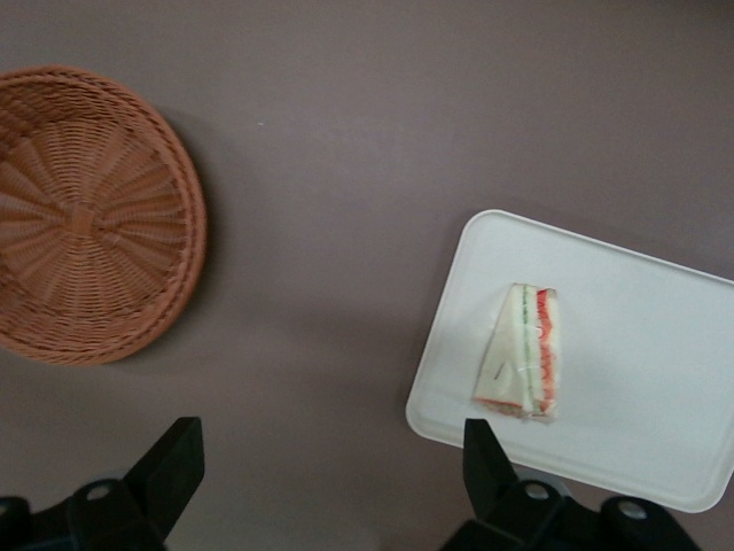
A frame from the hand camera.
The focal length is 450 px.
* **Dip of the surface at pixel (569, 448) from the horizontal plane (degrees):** 1
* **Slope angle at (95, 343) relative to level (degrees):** 58
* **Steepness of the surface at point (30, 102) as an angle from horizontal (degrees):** 57
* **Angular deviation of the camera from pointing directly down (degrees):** 7
